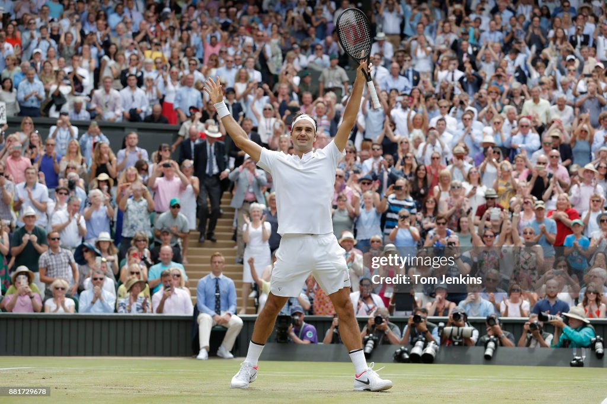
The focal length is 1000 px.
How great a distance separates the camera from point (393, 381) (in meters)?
9.30

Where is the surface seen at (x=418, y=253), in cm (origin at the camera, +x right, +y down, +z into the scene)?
(177, 80, 1548)

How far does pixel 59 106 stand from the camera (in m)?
20.9

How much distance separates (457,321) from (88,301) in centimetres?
576

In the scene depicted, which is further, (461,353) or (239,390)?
(461,353)

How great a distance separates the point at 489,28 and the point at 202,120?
8377 mm

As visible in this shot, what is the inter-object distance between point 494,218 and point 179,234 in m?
5.44

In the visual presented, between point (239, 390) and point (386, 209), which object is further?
point (386, 209)

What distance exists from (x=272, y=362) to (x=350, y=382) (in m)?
4.65

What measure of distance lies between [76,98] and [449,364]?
11.0 m

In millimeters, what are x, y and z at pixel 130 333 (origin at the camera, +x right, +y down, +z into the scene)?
(-2619, 1992, 15117)

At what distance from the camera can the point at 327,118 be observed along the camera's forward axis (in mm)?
20859

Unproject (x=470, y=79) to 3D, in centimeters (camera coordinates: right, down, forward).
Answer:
(377, -277, 2264)

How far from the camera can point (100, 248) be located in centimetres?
1667

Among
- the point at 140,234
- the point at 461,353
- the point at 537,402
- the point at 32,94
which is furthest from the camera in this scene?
the point at 32,94

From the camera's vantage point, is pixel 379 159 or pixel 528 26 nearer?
pixel 379 159

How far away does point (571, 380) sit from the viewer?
384 inches

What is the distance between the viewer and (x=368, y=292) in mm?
15031

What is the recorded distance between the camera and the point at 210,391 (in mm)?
7605

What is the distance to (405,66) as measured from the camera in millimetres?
23219

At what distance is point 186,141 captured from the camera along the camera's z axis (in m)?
19.6

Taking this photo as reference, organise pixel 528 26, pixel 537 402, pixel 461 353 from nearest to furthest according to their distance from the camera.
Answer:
pixel 537 402 → pixel 461 353 → pixel 528 26

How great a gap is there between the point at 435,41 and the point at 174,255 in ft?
34.8
